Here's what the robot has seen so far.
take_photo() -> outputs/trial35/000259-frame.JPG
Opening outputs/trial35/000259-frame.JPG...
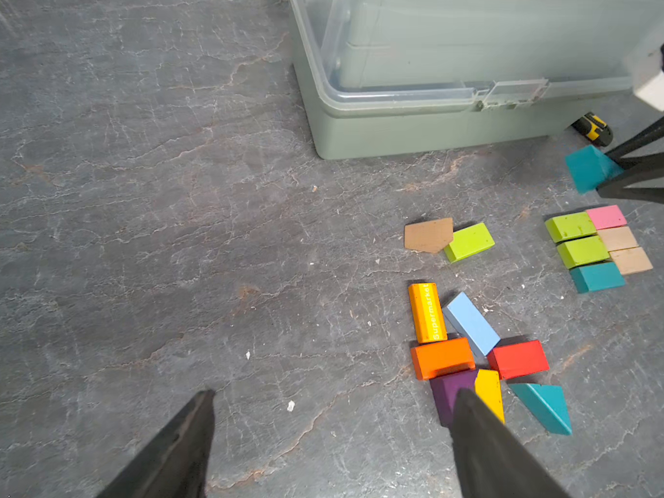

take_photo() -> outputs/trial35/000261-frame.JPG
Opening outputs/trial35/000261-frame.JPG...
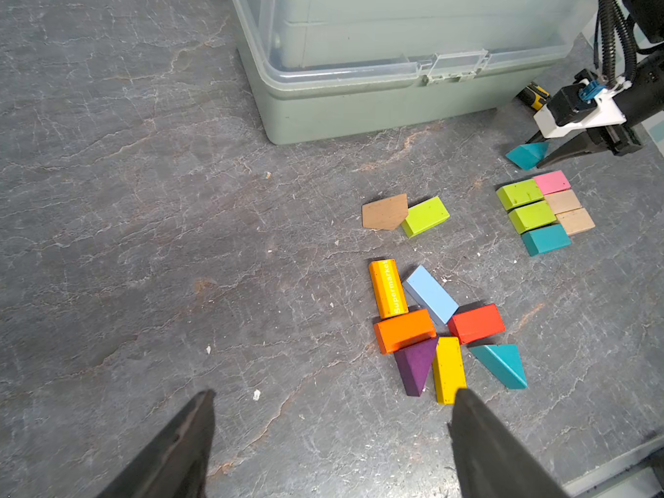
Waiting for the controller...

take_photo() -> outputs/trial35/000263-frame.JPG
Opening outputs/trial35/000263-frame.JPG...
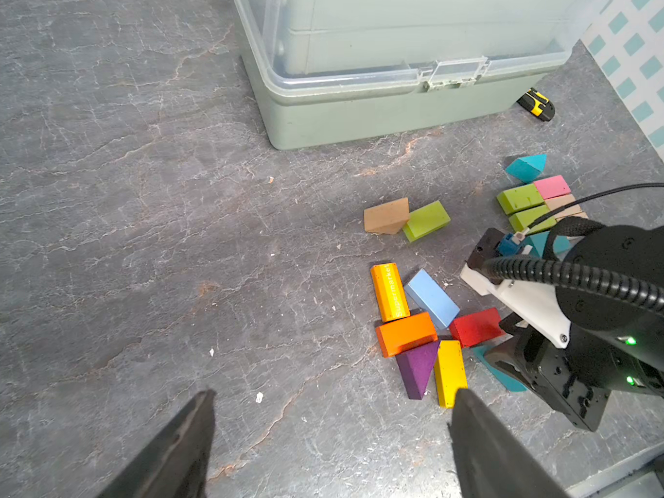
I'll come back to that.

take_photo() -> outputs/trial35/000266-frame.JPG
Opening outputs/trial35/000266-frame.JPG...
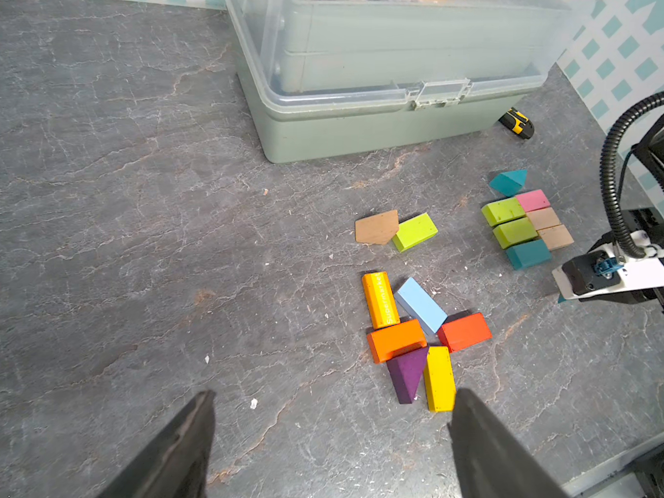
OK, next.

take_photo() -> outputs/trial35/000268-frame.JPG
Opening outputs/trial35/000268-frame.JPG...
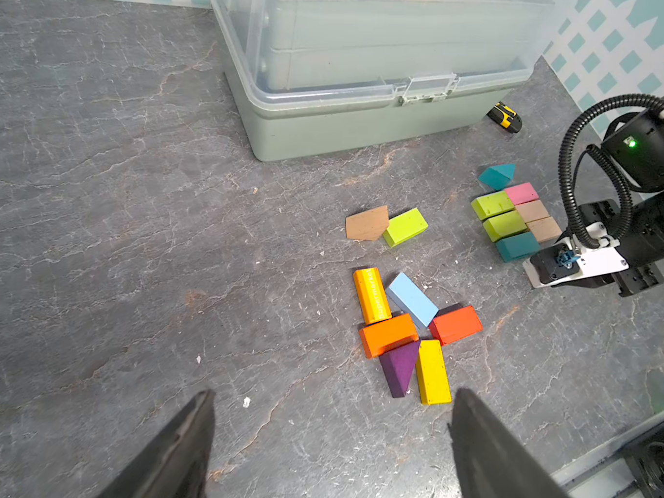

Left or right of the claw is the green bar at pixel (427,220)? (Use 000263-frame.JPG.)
right

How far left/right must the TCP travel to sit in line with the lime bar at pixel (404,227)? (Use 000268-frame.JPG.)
right by 9.5 centimetres

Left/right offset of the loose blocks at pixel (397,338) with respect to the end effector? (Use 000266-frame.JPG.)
right by 7.1 centimetres

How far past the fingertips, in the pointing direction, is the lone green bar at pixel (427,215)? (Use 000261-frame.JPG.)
about 30.2 centimetres

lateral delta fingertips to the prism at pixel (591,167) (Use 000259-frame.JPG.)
right by 26.4 centimetres

